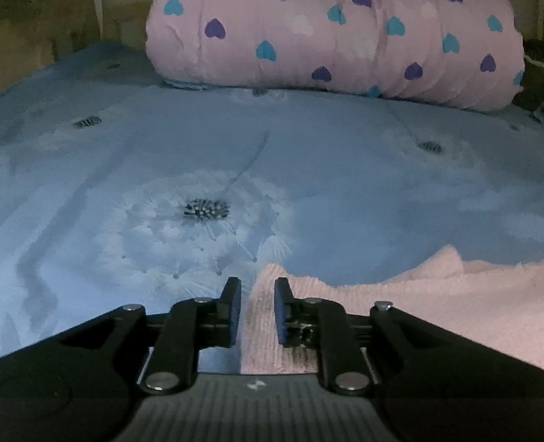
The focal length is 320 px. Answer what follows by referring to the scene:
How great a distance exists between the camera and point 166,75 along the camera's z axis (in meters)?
0.644

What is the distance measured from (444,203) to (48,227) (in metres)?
0.414

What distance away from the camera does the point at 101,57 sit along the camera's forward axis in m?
1.011

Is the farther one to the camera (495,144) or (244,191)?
(495,144)

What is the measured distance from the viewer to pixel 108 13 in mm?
1026

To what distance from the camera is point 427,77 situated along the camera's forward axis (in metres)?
0.560

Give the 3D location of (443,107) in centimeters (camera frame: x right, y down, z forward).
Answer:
(39.0, -25.0, 62.0)

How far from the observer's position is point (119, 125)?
493mm

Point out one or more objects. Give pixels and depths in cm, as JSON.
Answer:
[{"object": "blue sheet", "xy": [130, 199], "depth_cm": 30.9}, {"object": "pale pink knitted garment", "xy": [452, 310], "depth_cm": 17.5}]

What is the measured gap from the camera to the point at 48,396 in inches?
1.85

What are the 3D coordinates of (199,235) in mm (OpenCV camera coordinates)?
(-61, 12, 265)

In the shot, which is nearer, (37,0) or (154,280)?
(154,280)

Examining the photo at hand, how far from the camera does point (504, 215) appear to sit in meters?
0.297

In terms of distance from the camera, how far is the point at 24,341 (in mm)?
167

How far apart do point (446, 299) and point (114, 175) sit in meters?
0.359

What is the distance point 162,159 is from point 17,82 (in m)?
0.851

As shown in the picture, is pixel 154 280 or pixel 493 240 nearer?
pixel 154 280

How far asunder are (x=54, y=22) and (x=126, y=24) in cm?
33.5
